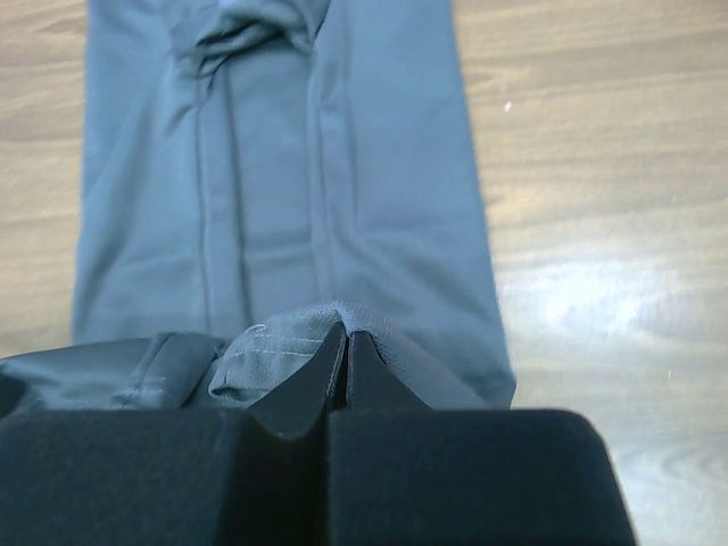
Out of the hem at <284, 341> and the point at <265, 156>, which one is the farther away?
the point at <265, 156>
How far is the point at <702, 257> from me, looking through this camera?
21.8 centimetres
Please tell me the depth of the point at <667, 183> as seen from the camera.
22.6 centimetres
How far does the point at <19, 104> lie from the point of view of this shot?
31.1 centimetres
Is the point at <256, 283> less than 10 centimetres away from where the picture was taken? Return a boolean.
false
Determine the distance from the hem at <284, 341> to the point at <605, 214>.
17.5 centimetres
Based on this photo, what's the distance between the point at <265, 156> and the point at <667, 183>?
22.1 centimetres
